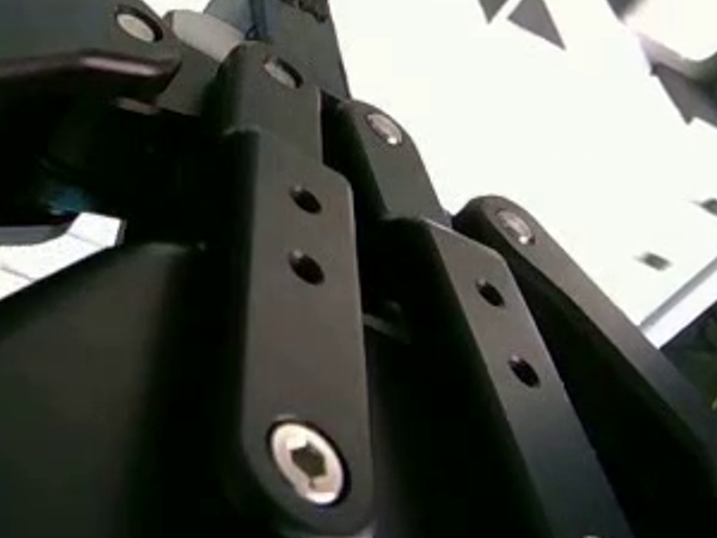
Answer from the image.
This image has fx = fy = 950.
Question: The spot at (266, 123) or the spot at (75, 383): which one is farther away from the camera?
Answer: spot at (266, 123)

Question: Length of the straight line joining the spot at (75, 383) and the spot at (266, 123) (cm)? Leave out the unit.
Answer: 5.0

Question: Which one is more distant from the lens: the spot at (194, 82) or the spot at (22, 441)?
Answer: spot at (194, 82)

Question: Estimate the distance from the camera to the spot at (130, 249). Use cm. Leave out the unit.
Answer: 9.0

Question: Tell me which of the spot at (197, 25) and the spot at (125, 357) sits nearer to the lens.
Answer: spot at (125, 357)

